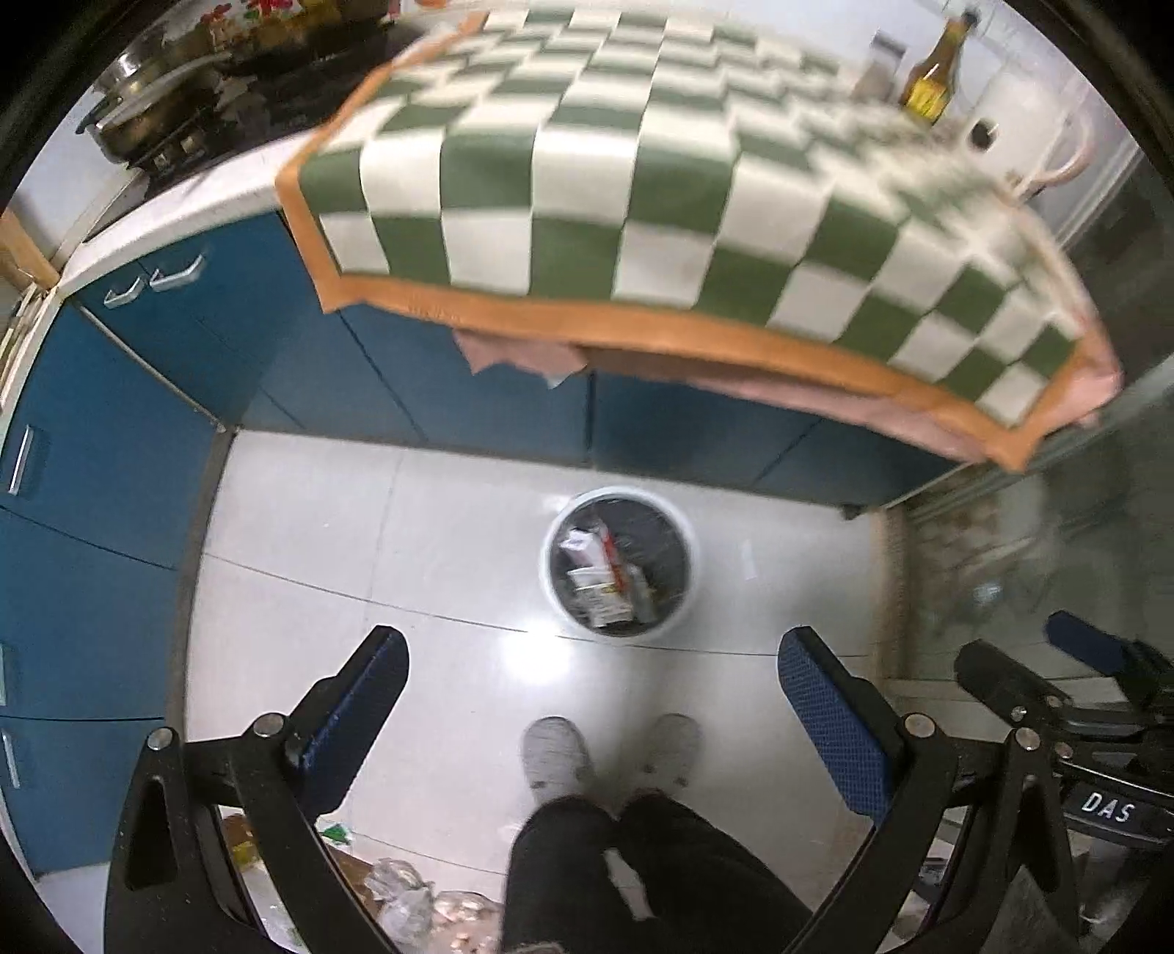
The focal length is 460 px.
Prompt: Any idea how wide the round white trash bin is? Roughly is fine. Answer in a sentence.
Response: For the round white trash bin, the width is 23 cm.

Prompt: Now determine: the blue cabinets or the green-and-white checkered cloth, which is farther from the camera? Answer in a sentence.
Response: Comparing the green-and-white checkered cloth and the blue cabinets, the more distant object is the blue cabinets.

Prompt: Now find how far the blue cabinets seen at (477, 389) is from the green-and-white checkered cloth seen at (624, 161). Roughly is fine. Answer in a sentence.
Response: A string stretched from the green-and-white checkered cloth to the blue cabinets would measure 41 cm.

